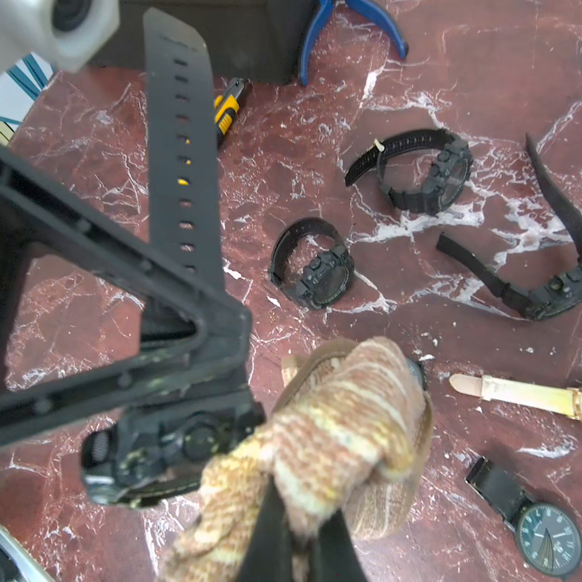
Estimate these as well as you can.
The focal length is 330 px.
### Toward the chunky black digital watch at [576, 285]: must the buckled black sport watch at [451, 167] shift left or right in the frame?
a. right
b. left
a

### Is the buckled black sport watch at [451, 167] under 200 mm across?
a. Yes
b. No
a

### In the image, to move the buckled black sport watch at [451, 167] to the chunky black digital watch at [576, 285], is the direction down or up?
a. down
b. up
a

